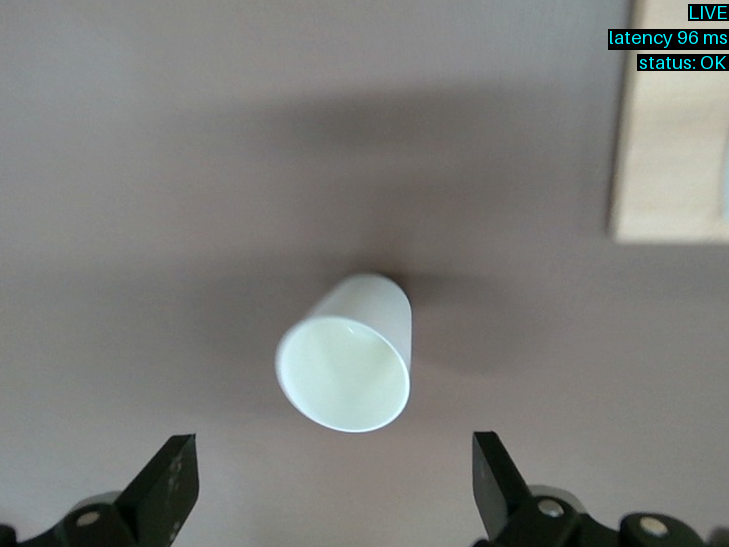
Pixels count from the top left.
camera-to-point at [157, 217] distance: 13.3 in
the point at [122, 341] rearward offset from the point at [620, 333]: 3.9 in
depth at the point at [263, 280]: 13.3 in
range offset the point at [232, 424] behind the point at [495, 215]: 4.8 in
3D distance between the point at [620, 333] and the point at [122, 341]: 15.0 in
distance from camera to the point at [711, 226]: 9.8 in
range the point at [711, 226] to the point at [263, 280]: 10.9 in
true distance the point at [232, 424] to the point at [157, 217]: 7.4 in
